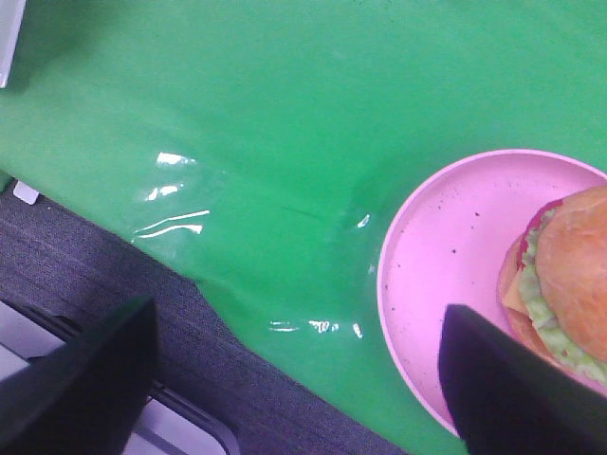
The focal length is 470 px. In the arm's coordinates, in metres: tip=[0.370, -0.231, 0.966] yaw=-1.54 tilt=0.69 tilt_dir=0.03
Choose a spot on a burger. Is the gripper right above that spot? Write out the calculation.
Burger: pixel (569, 284)
Spot straight below the gripper: (295, 357)
Gap right in the picture ~ 0.150 m
Gap up in the picture ~ 0.037 m
Picture right, in the arm's axes = (cos(yaw), sin(yaw)) = (cos(-1.54), sin(-1.54)) = (0.031, -1.000)
Picture up, in the arm's axes = (-sin(yaw), cos(yaw)) = (1.000, 0.031)
Move = gap right * picture right + gap up * picture up = 0.150 * (0.031, -1.000) + 0.037 * (1.000, 0.031) = (0.042, -0.149) m
Goal = tip + move = (0.370, -0.231) + (0.042, -0.149) = (0.412, -0.380) m
Distance to move = sqrt(0.042**2 + (-0.149)**2) = 0.155 m
Lined up (within 0.02 m)? 0.155 >= 0.02, so no
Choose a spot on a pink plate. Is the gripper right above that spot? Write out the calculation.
Pink plate: pixel (446, 246)
Spot straight below the gripper: (295, 357)
Gap right in the picture ~ 0.110 m
Gap up in the picture ~ 0.079 m
Picture right, in the arm's axes = (cos(yaw), sin(yaw)) = (cos(-1.54), sin(-1.54)) = (0.031, -1.000)
Picture up, in the arm's axes = (-sin(yaw), cos(yaw)) = (1.000, 0.031)
Move = gap right * picture right + gap up * picture up = 0.110 * (0.031, -1.000) + 0.079 * (1.000, 0.031) = (0.082, -0.108) m
Goal = tip + move = (0.370, -0.231) + (0.082, -0.108) = (0.452, -0.339) m
Distance to move = sqrt(0.082**2 + (-0.108)**2) = 0.136 m
Lined up (within 0.02 m)? 0.136 >= 0.02, so no
